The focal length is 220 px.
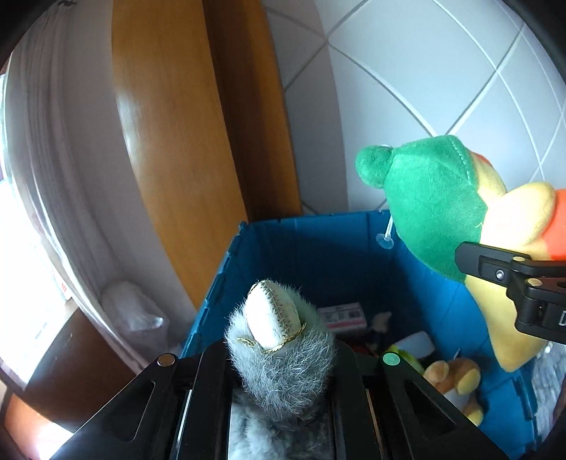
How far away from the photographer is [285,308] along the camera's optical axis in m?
0.083

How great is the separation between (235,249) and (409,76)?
62.4 cm

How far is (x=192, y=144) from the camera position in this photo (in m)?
0.427

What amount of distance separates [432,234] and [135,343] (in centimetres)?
113.6

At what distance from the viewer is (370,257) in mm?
508

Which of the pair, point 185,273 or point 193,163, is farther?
point 185,273

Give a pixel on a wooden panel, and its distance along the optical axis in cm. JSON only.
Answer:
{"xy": [169, 141], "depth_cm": 42.8}

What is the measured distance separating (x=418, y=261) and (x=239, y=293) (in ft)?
1.188

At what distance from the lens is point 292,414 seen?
66mm

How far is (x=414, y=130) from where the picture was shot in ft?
1.493

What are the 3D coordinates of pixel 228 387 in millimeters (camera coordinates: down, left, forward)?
(53, 18, 65)

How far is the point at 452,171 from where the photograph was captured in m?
0.089

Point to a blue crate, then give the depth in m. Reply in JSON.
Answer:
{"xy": [318, 247], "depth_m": 0.510}

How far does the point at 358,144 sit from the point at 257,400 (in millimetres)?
590

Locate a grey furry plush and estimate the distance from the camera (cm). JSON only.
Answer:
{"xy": [279, 357], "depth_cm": 7.5}

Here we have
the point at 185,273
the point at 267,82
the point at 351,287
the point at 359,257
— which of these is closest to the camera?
the point at 267,82

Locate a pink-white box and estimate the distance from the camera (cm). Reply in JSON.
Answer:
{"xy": [341, 315], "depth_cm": 52.2}

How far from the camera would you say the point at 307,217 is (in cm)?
48.5

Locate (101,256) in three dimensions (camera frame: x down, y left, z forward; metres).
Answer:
(0.074, 0.923, 0.857)

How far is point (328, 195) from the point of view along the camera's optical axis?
604mm

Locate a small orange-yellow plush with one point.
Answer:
[456,381]

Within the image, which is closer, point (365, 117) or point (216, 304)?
point (216, 304)
